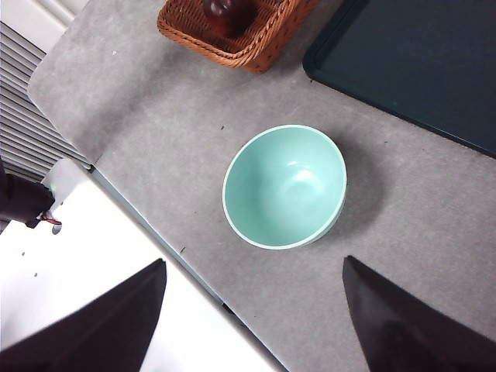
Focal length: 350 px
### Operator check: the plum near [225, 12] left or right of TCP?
left

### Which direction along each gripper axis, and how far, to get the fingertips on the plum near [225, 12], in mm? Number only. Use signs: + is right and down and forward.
(-36, -115, 384)

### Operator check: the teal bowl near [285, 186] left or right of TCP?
right

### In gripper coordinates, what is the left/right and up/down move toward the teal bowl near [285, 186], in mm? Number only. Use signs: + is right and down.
(33, 63)

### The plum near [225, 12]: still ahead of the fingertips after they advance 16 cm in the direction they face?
yes

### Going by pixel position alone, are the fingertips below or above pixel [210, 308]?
above

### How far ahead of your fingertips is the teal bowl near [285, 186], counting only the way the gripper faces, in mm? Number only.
240

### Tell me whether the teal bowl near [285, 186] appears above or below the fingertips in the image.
above

